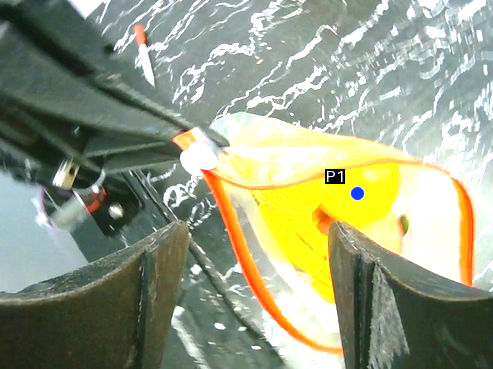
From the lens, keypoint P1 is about 10.0 inches away.
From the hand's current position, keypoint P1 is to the right.
